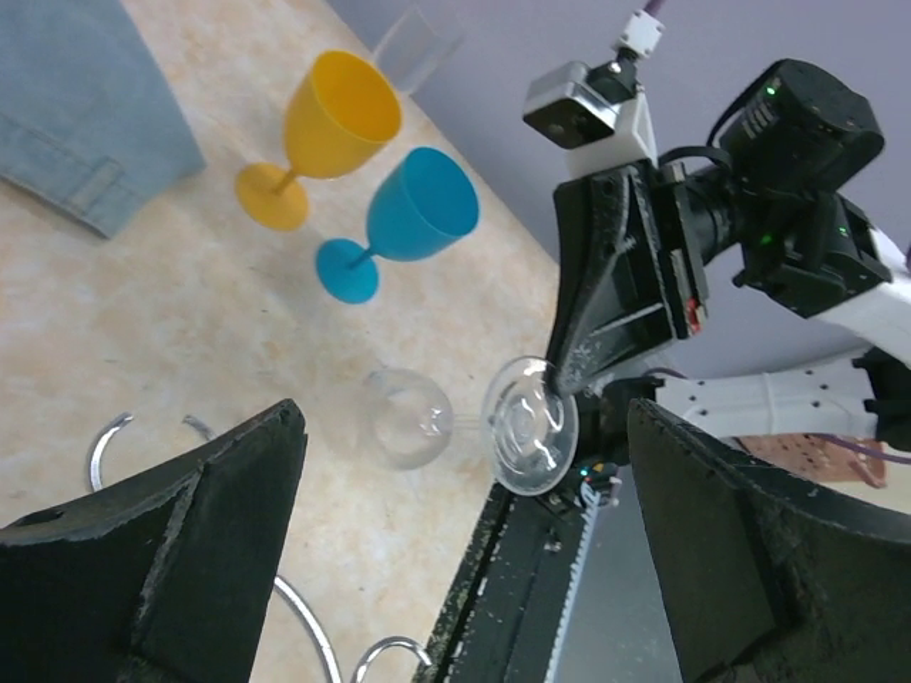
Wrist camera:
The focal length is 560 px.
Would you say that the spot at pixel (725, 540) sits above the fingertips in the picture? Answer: No.
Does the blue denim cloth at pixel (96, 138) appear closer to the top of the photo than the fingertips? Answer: Yes.
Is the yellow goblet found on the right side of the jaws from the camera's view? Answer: No.
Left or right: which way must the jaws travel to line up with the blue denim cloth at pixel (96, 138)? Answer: left
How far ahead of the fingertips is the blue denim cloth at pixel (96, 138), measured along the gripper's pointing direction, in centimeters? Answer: 31.8 centimeters ahead.
